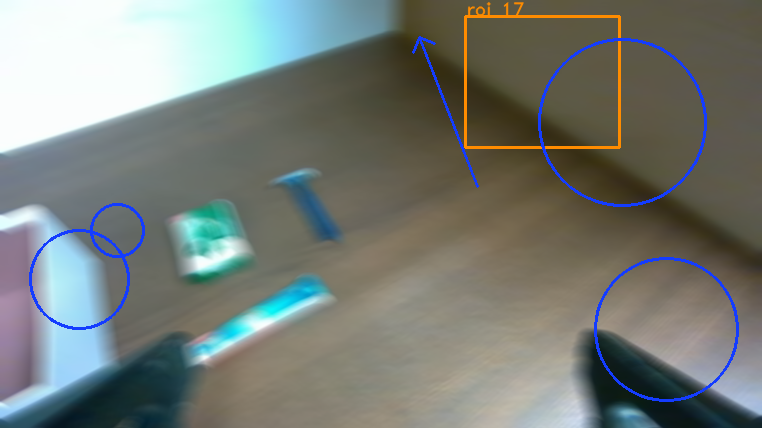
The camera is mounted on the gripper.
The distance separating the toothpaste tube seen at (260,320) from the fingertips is 29 cm.
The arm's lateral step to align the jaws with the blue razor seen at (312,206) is 8 cm to the left.
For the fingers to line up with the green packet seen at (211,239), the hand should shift 18 cm to the left.
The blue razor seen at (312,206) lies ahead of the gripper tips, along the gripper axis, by 36 cm.
